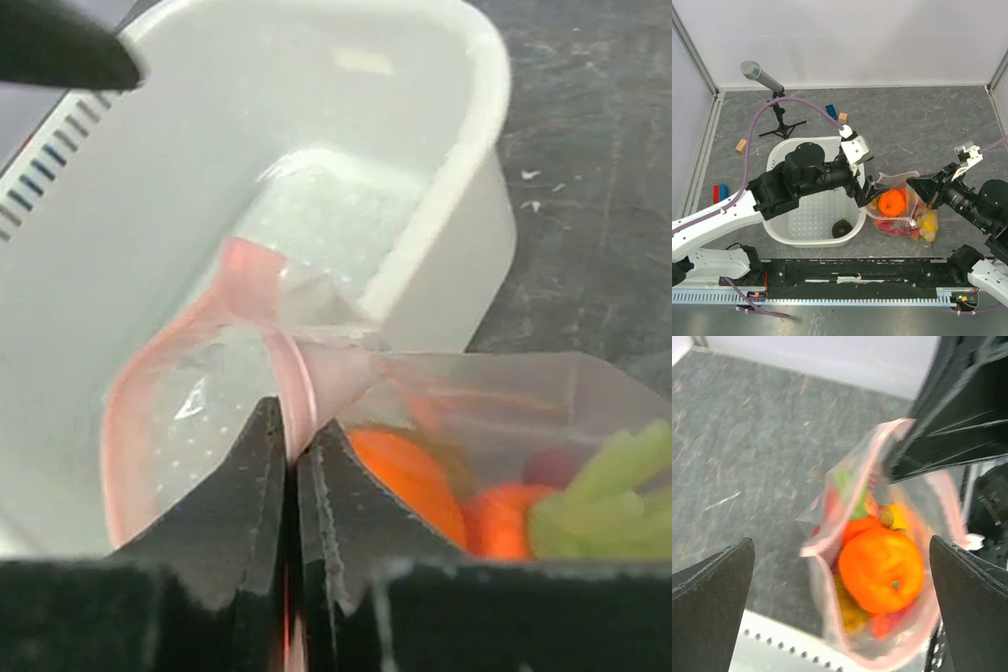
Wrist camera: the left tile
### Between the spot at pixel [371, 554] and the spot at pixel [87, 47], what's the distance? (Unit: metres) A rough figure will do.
About 0.15 metres apart.

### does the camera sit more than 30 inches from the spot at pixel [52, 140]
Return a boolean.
False

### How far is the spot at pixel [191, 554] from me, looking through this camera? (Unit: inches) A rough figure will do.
Estimated at 3 inches.

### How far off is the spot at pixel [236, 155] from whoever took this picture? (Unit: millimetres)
Around 597 millimetres.

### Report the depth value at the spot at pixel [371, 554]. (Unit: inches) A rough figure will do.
Around 3 inches.

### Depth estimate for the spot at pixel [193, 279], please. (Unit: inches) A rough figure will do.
About 24 inches from the camera.

